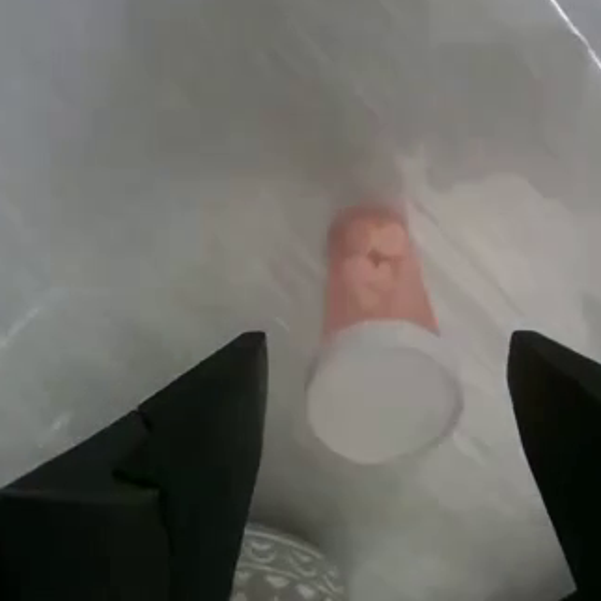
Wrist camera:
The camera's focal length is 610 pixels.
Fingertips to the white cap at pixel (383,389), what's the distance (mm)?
7 mm.
